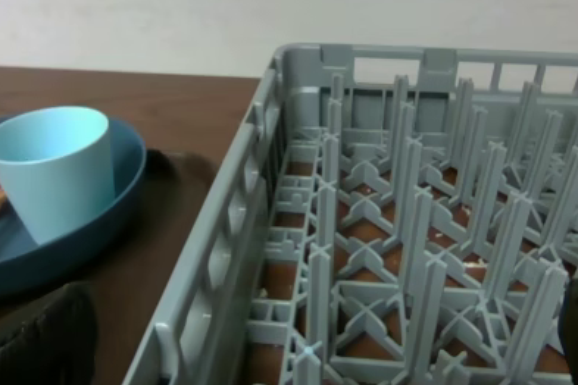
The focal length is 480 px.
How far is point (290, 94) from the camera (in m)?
0.443
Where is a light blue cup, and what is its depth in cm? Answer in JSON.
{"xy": [49, 174], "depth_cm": 28.4}
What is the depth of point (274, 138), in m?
0.373
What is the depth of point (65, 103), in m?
0.553
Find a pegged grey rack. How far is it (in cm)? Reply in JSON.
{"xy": [418, 199], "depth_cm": 26.3}
